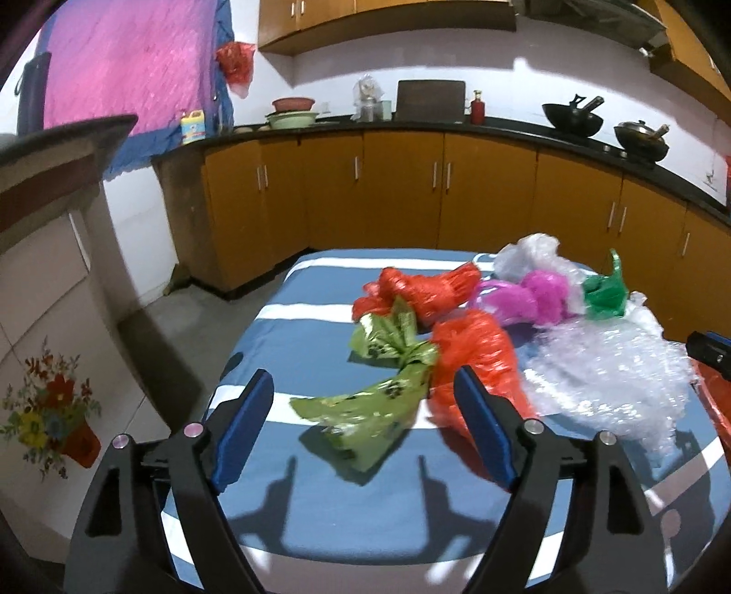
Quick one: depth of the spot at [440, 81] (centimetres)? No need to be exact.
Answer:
Approx. 124 cm.
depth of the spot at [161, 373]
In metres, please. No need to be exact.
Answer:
Approx. 0.88 m.
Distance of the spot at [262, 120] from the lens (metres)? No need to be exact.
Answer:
Approx. 1.62 m.
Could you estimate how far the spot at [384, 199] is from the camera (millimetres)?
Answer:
Approx. 1238 mm.
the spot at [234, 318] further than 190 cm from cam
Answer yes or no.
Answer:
No.
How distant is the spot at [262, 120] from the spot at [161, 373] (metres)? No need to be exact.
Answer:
Approx. 1.72 m.
